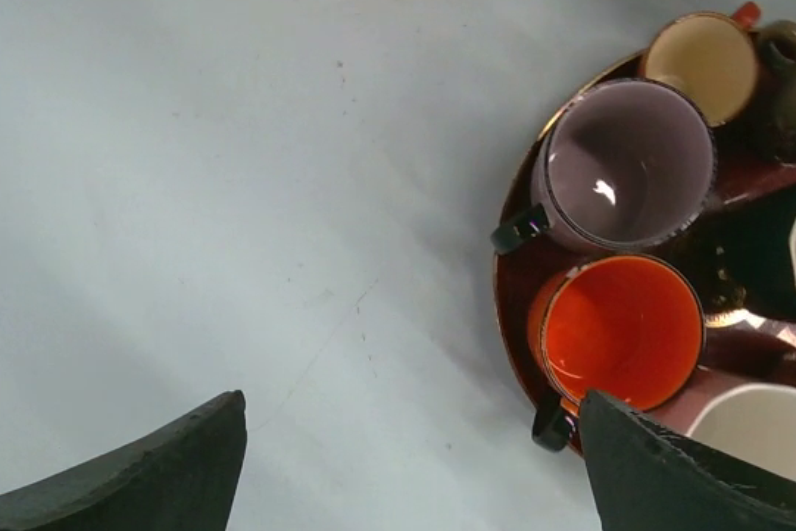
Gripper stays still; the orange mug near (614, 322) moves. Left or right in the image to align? Left.
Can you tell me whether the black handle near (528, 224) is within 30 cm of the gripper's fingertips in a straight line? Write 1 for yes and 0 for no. 1
